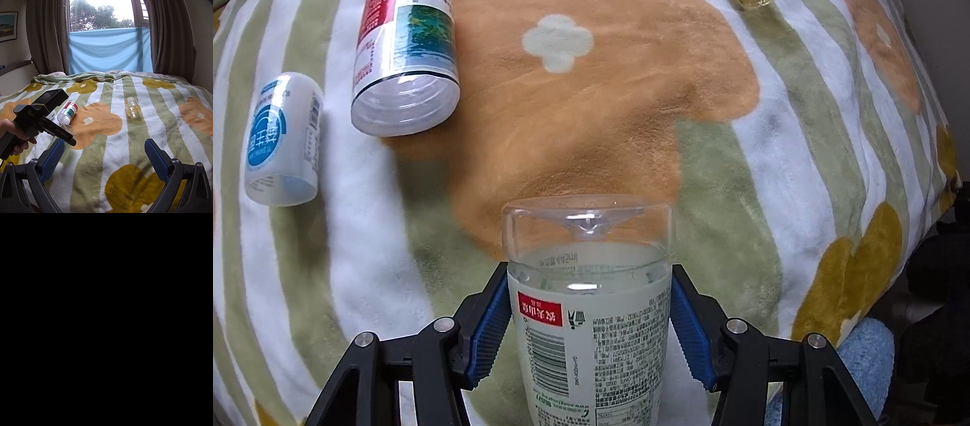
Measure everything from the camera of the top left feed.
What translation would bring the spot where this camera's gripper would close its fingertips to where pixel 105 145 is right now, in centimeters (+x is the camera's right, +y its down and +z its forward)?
(0.1, 7.6, 16.2)

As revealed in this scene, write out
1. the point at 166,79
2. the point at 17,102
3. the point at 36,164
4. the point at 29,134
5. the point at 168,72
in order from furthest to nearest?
the point at 168,72 > the point at 166,79 > the point at 17,102 > the point at 29,134 > the point at 36,164

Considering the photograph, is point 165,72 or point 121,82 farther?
point 165,72

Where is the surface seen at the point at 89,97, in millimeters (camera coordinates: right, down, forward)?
(-104, -55, 595)

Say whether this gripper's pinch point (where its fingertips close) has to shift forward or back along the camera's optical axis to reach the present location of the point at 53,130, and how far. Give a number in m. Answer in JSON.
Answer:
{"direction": "forward", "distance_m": 0.042}

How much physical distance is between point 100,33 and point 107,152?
1274mm

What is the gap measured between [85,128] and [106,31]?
3.886 feet

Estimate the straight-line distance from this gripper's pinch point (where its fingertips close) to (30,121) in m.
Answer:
0.13

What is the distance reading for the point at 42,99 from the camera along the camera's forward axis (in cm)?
18.7

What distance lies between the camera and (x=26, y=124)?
13.7cm

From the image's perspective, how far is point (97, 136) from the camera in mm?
331

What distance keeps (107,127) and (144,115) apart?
0.17m

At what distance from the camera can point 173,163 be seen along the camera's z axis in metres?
0.06

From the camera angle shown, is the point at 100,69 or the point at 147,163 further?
the point at 100,69

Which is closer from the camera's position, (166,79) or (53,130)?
(53,130)

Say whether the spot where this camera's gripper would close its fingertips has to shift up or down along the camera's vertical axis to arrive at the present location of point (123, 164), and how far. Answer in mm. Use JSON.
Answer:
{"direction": "down", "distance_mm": 106}

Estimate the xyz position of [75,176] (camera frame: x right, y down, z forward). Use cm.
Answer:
(-8.1, 17.9, 20.4)

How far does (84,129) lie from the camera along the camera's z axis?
367 millimetres

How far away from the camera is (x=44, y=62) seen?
3.438 ft

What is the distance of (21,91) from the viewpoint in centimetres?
67.7

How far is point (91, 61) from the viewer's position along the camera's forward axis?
1193 mm

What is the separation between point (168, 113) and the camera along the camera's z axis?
1.282 feet

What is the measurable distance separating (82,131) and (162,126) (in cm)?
29.7

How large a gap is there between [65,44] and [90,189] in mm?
1321

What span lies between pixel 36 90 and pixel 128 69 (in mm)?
1054

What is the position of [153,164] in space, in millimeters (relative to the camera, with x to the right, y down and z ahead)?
(50, 59, 83)

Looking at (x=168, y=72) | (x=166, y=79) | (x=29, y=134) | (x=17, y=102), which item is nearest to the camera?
(x=29, y=134)
